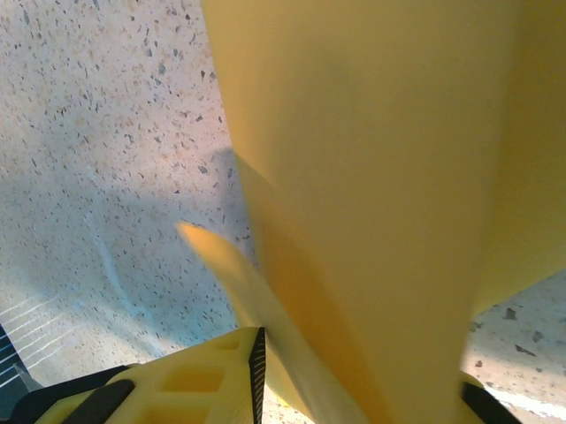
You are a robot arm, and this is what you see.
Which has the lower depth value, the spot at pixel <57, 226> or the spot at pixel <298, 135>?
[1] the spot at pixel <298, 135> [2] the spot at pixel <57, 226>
[1] the spot at pixel <298, 135>

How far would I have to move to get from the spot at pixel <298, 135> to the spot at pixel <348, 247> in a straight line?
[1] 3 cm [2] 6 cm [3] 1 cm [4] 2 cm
[1] 3 cm

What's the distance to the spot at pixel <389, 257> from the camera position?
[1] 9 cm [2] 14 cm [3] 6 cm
[1] 9 cm

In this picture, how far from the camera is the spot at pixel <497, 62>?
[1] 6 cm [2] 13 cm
[1] 6 cm

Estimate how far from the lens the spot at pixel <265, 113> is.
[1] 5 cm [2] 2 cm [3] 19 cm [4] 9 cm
[4] 9 cm

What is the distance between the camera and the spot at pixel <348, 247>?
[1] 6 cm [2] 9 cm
[2] 9 cm

